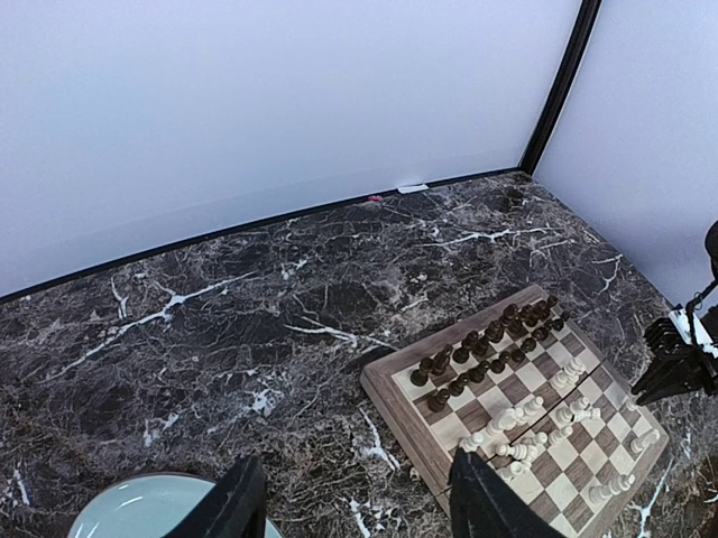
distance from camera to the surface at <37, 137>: 302 mm.
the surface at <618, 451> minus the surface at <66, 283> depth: -82 mm.
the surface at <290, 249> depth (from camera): 503 mm.
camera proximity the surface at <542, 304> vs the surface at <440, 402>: The surface at <440, 402>.
